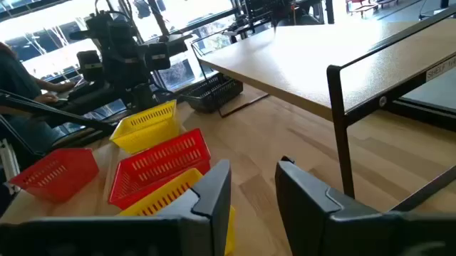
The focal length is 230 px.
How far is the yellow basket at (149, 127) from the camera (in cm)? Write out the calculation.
Physical size ~ 14.7 cm
Opposite edges: (113, 141), (176, 118)
Size in pixels = sqrt((176 - 113)**2 + (141 - 118)**2) = 67 px
Distance from the camera = focal length * physical size / size in pixels = 230 * 14.7 / 67 = 50.5 cm
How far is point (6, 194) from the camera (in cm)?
53.4
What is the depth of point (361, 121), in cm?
38.7
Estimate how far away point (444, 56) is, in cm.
18.4
